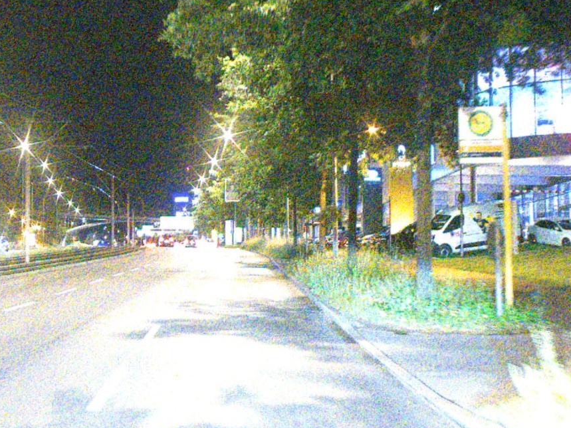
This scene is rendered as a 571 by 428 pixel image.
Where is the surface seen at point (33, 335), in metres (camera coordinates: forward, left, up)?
(16.19, 3.84, -1.77)

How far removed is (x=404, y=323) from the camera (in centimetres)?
1773

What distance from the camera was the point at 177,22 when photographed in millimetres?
20745

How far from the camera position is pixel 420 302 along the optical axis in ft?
62.3

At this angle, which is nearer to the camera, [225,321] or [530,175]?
[225,321]

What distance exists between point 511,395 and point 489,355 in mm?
3334

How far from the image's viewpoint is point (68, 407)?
9.57 meters

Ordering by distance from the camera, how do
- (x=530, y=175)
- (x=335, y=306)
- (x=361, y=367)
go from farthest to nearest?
(x=530, y=175)
(x=335, y=306)
(x=361, y=367)

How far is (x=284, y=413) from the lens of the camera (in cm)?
965

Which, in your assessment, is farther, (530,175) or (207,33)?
(530,175)

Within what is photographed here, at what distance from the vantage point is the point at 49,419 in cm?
908

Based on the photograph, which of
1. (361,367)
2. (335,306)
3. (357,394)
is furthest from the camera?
(335,306)

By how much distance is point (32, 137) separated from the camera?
57.0 metres

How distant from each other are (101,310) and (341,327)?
5752mm

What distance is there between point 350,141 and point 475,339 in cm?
1786

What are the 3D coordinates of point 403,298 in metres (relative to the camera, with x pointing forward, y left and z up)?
(19.69, -2.15, -1.47)

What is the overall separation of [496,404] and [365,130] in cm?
2235

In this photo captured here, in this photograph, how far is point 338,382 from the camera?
11.9m

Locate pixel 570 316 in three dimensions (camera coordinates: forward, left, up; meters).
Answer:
(18.24, -4.78, -1.65)

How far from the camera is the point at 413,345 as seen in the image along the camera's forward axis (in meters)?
15.4

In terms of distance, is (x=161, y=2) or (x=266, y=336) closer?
(x=266, y=336)

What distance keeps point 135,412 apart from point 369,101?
22.2 metres

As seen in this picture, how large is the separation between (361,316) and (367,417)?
32.7ft
